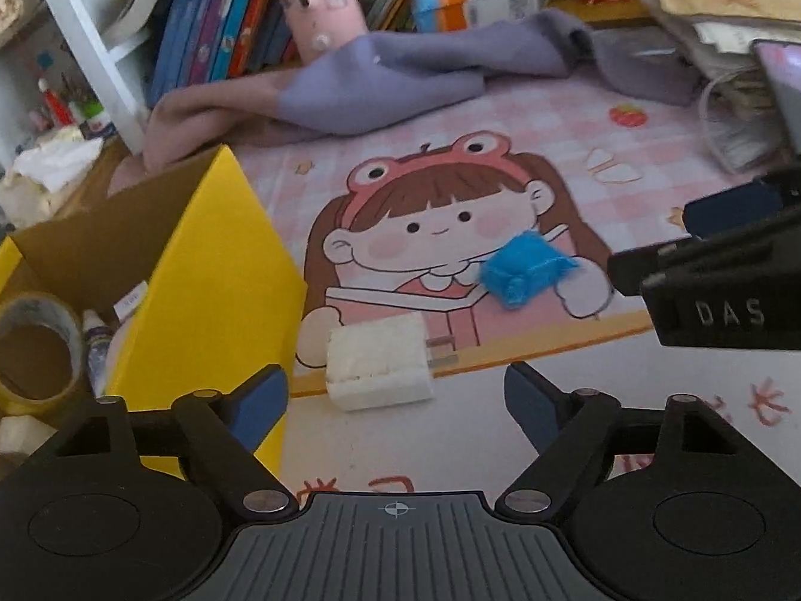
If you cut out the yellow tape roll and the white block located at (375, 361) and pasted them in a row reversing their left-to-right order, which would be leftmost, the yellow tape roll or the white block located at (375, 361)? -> the white block
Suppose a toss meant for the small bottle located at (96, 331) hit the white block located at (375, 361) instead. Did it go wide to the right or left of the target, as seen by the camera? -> right
